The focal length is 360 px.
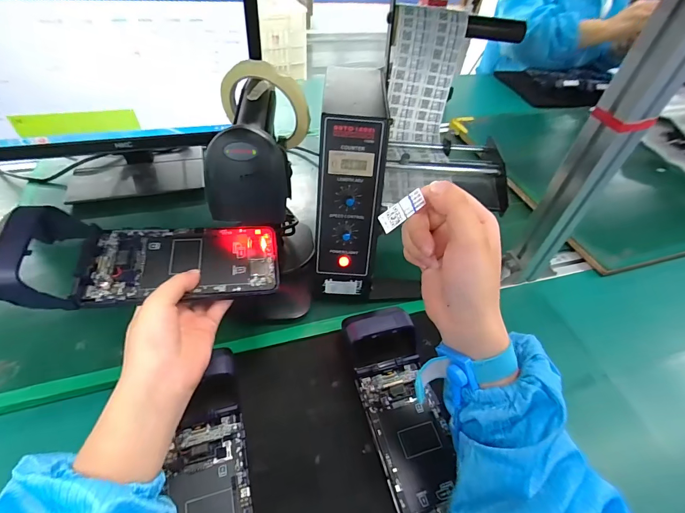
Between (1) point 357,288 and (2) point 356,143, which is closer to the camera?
(2) point 356,143

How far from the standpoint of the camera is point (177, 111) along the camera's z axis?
1.765 ft

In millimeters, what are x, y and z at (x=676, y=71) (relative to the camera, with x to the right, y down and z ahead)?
(297, -164, 316)

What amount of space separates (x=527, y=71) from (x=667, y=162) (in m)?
0.477

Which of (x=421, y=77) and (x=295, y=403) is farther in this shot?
(x=421, y=77)

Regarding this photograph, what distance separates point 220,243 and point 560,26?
109.9 cm

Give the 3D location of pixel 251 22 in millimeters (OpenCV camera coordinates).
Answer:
(-121, -309, 471)

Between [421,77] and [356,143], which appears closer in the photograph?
[356,143]

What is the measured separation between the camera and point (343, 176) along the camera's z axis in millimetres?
389

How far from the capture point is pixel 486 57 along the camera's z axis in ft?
4.112

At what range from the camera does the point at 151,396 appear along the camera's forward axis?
256 millimetres

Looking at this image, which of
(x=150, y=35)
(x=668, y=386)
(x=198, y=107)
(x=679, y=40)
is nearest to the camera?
(x=679, y=40)

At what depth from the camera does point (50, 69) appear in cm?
46.3

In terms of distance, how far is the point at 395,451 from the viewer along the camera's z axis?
35.7 cm

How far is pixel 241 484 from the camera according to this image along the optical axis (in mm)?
328

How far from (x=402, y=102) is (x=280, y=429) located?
1.331 feet

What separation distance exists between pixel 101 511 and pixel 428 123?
48.9 cm

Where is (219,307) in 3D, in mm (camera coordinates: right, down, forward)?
(-113, 47, 326)

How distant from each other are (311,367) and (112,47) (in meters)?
0.479

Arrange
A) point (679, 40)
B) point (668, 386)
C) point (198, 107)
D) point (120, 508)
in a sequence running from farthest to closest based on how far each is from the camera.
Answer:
point (198, 107), point (668, 386), point (679, 40), point (120, 508)

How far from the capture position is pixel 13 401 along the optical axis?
1.238 feet

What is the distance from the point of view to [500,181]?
0.424 meters

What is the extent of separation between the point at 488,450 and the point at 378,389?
0.160 m
